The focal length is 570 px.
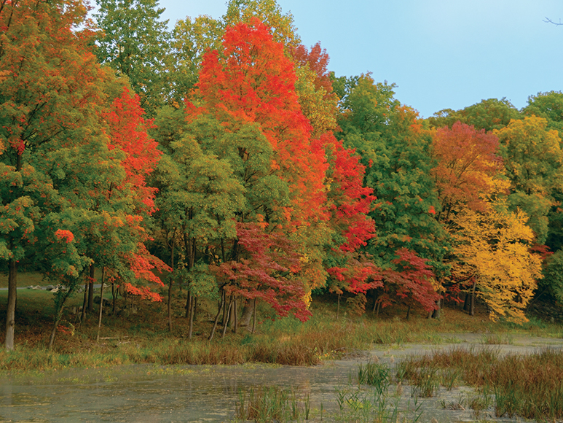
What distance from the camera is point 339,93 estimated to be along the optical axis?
2045 inches

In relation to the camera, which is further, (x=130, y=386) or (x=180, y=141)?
(x=180, y=141)

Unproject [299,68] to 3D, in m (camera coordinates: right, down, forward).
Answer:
(1.14, -8.92, 35.50)

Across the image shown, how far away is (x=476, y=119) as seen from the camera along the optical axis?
51.5 metres

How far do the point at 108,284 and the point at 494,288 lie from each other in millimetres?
26768

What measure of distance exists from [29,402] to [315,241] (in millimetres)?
20712

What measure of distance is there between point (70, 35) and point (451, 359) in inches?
710

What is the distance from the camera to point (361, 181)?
35.8 meters

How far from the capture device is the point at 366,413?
10252mm

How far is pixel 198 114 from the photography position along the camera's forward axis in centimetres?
2643

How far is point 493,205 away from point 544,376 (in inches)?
1189

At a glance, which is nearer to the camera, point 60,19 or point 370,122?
point 60,19

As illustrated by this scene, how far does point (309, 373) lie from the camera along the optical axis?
16573 mm

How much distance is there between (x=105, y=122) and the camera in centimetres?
2298

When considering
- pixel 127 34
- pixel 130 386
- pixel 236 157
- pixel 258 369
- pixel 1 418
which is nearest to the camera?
pixel 1 418

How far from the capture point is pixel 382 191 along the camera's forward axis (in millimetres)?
40358

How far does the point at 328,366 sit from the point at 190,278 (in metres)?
8.66

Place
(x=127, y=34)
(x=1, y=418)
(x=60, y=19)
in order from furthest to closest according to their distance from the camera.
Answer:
(x=127, y=34), (x=60, y=19), (x=1, y=418)

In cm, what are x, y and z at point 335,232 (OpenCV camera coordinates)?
(326, 126, 3440)

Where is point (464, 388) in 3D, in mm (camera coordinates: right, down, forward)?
(4541, 4389, 14167)

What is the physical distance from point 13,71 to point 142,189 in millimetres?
6461

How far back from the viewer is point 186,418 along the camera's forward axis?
1027 cm

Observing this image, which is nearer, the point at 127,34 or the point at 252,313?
the point at 252,313
